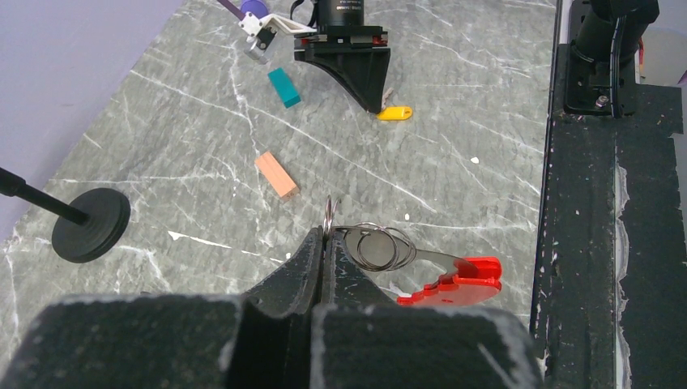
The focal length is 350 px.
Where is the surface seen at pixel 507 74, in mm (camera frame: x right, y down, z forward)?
(218, -161, 459)

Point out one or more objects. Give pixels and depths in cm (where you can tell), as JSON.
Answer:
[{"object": "keyring", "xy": [381, 246]}, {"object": "teal block", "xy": [283, 87], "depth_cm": 52.2}, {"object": "salmon block", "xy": [276, 175], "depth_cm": 44.6}, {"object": "red fob", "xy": [454, 284], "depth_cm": 16.8}]

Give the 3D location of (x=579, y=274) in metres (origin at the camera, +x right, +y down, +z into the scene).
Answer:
(0.225, 0.074, 0.328)

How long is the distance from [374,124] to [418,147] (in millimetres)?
71

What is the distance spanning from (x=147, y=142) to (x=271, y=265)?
1.039ft

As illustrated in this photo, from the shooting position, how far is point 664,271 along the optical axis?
31.1cm

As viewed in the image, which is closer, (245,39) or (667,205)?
(667,205)

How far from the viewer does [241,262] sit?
0.415m

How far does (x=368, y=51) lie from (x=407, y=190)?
168 mm

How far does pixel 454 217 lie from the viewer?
0.384 m

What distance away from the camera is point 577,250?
0.339 meters

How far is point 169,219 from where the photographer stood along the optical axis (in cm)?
46.9

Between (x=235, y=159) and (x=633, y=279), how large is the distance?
1.542 ft

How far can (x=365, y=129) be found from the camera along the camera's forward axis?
46.8cm

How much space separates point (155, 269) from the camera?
17.23 inches

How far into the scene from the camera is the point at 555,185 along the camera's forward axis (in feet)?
1.227

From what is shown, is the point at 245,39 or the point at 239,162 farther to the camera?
the point at 245,39

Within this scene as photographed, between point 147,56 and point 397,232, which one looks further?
point 147,56
